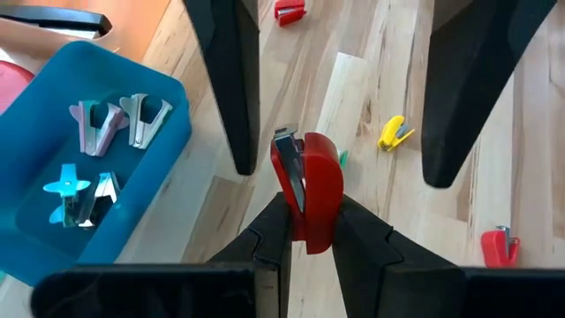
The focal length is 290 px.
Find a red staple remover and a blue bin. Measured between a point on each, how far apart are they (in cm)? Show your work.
Red staple remover: at (305, 159), depth: about 8.6 cm
Blue bin: at (85, 74), depth: about 28.8 cm
Offset across the image: about 22.7 cm
Depth offset = 28.8 - 8.6 = 20.2 cm
Distance = sqrt(offset across the image^2 + depth offset^2) = sqrt(22.7^2 + 20.2^2) = 30.4 cm
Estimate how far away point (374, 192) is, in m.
0.30
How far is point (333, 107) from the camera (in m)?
0.33
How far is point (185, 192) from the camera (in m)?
0.29
